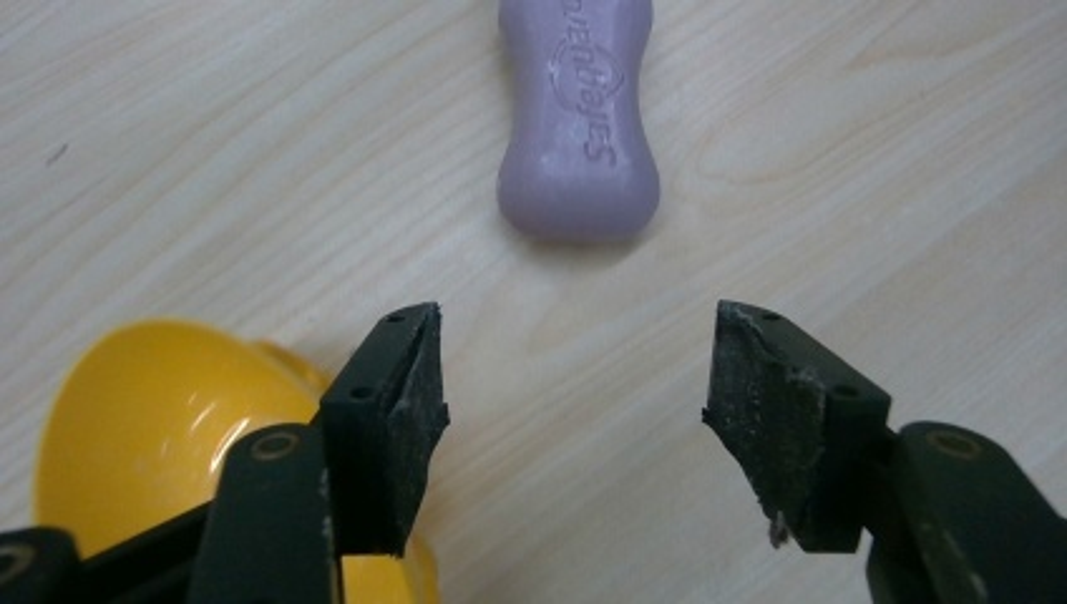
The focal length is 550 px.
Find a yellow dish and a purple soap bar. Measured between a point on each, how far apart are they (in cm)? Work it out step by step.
Yellow dish: at (172, 388), depth ≈ 14.1 cm
Purple soap bar: at (580, 177), depth ≈ 16.2 cm
Gap across the image ≈ 12.3 cm
Depth gap = 16.2 - 14.1 = 2.1 cm
Distance = √(gap across the image² + depth gap²) = √(12.3² + 2.1²) = 12.5 cm
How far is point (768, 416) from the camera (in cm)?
8.3
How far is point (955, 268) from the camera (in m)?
0.196
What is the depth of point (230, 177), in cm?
18.8
